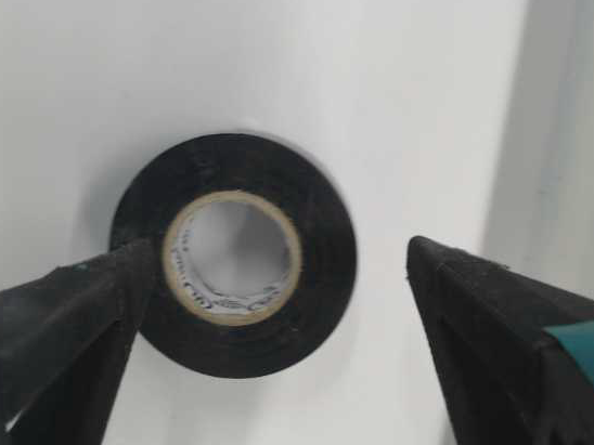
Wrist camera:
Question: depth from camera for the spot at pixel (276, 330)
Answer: 0.181 m

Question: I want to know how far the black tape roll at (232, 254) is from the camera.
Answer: 0.196 m

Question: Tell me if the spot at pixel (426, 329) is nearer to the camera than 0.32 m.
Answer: Yes

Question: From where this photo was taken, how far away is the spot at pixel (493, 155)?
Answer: 0.195 m

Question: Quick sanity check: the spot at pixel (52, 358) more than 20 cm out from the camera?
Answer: No

